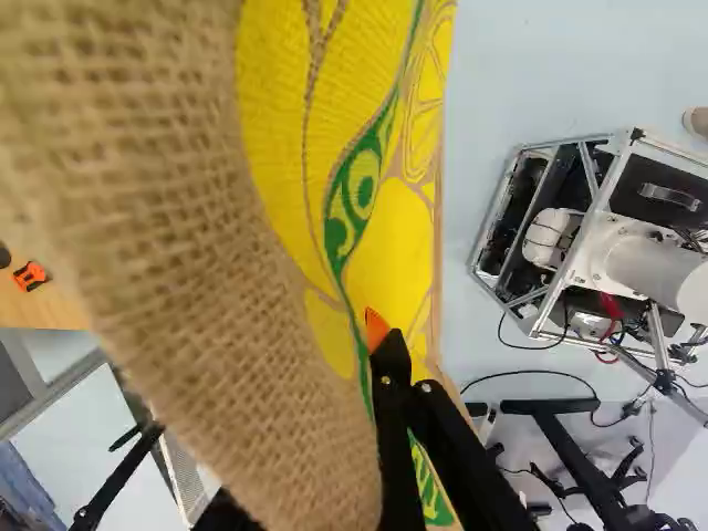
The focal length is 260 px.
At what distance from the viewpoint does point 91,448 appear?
170.7cm

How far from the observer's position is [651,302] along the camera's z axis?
70.0 cm

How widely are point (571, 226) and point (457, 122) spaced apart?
0.592m

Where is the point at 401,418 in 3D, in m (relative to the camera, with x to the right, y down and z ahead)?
(0.015, 0.060, 0.110)

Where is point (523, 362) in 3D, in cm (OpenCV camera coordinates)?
(88.5, 48.3, 146.4)

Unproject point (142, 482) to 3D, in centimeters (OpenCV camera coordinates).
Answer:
(-159.4, 149.2, 184.2)

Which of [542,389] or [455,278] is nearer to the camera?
[455,278]

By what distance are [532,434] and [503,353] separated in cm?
68.2

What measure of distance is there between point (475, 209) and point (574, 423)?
1542 mm

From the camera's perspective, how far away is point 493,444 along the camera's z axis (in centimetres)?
168.1

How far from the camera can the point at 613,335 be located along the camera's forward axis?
80.6 centimetres

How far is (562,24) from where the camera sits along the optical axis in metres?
0.921

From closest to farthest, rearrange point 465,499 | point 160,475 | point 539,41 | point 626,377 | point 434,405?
1. point 465,499
2. point 434,405
3. point 539,41
4. point 626,377
5. point 160,475

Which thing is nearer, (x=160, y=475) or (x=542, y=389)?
(x=542, y=389)

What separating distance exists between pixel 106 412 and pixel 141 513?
113.1 centimetres

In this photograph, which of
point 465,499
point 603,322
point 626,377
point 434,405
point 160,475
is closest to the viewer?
point 465,499

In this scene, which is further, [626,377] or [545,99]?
[626,377]

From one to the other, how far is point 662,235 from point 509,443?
1593mm

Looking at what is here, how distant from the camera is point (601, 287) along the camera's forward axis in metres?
0.674

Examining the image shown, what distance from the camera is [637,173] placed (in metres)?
0.608

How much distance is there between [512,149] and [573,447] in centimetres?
143.3

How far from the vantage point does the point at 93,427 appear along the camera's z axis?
64.37 inches

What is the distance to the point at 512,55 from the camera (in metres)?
0.960
